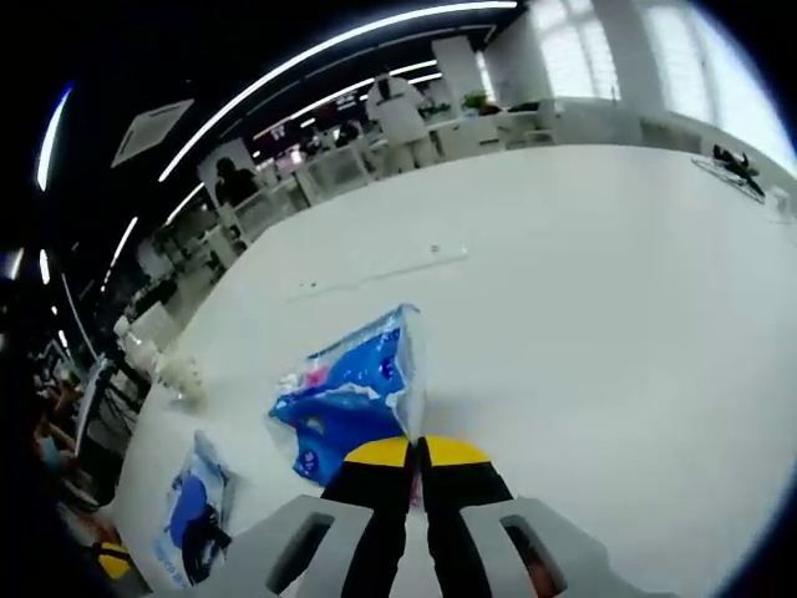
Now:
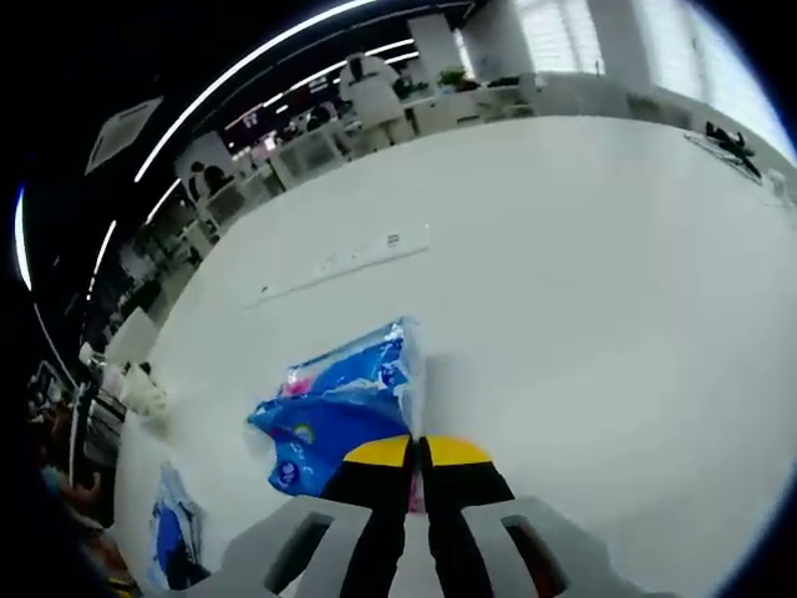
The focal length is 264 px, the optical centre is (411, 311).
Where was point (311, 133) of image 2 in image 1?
[340, 150]
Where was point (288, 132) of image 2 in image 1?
[311, 147]
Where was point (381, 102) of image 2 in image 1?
[406, 123]
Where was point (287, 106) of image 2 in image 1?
[313, 120]
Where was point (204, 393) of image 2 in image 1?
[233, 379]
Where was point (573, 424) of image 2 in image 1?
[580, 403]
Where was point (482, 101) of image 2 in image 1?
[502, 125]
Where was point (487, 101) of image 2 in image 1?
[507, 125]
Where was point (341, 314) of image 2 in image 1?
[377, 312]
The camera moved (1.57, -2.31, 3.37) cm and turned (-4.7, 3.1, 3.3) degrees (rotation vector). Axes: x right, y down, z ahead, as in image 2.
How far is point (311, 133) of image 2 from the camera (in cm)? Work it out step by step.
In image 1: (340, 150)
Lens distortion: too large to triangulate
Estimated depth ≈ 158.5 cm
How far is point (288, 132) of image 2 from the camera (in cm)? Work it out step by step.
In image 1: (311, 147)
Lens distortion: too large to triangulate
Estimated depth ≈ 243.1 cm
